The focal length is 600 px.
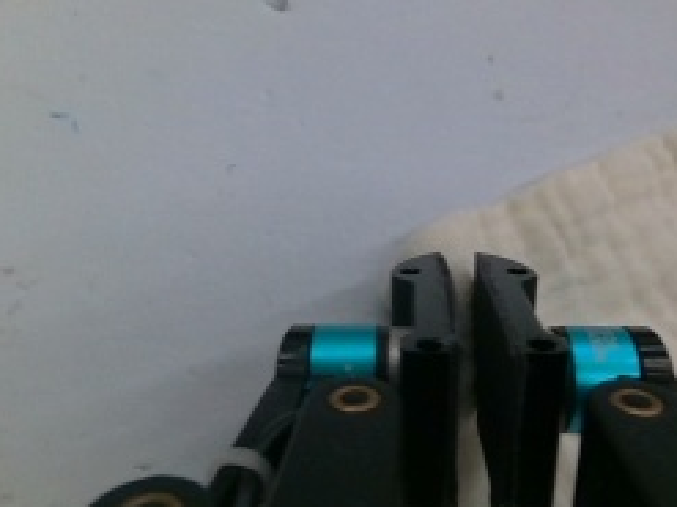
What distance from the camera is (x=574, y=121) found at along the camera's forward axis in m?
0.14

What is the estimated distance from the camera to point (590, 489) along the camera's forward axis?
0.07 meters

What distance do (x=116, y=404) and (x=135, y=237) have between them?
32mm

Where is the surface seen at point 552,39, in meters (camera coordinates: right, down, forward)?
(0.058, -0.058, 0.157)

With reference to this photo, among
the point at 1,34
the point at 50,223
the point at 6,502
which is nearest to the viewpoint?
the point at 6,502

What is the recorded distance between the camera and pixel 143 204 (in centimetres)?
12.0

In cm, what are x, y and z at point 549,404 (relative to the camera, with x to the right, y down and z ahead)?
(2.7, 1.9, 7.3)

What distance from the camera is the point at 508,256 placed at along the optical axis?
0.352 feet

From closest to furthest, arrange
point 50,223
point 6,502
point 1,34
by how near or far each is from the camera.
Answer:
point 6,502, point 50,223, point 1,34

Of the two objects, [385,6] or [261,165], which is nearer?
[261,165]

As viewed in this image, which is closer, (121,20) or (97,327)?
(97,327)

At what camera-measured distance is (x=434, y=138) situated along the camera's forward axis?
136 mm

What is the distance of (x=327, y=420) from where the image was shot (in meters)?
0.07

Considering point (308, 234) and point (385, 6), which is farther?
point (385, 6)

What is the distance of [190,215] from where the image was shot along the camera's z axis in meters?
0.12

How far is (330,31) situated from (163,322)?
83 mm

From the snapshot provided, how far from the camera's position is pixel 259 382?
0.343ft

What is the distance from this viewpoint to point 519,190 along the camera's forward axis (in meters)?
0.13

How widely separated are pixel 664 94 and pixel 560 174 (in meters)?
0.05

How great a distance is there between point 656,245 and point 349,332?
85 millimetres

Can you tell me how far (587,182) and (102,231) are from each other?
0.10 metres

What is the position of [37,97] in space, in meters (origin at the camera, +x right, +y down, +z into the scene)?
(-0.061, -0.032, 0.130)

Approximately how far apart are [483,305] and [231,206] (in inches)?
2.21
